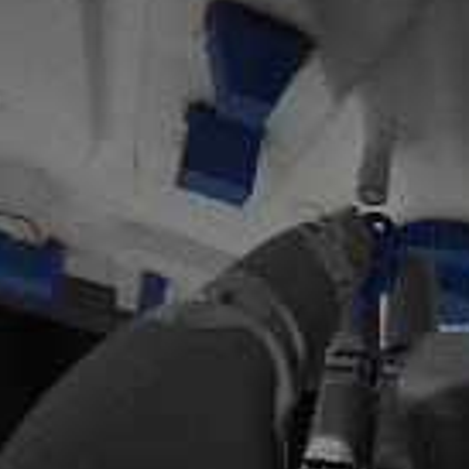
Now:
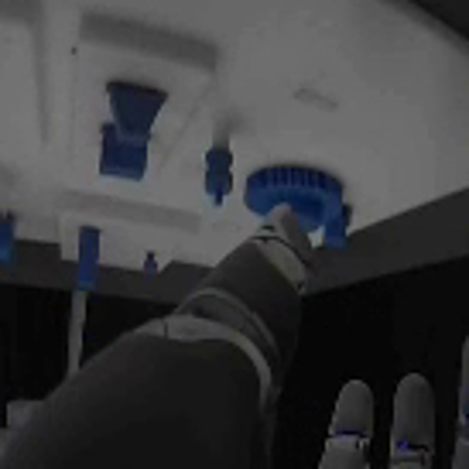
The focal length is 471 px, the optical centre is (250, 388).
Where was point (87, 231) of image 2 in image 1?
[151, 277]
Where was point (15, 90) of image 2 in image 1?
[46, 17]
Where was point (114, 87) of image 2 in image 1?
[220, 13]
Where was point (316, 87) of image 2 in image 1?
out of view
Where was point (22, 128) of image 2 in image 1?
[62, 100]
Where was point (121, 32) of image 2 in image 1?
out of view
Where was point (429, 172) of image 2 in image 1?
out of view
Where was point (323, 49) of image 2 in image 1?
out of view
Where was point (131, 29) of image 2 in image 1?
out of view
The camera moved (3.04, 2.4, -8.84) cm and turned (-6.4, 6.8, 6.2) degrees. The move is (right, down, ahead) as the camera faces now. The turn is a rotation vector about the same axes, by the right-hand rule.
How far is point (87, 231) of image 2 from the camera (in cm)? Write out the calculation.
Same point in image 1: (151, 277)
Lens distortion: too large to triangulate
Estimated depth: about 34.0 cm
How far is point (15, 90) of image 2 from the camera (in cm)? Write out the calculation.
Same point in image 1: (46, 17)
Lens distortion: too large to triangulate
Estimated depth: about 16.8 cm
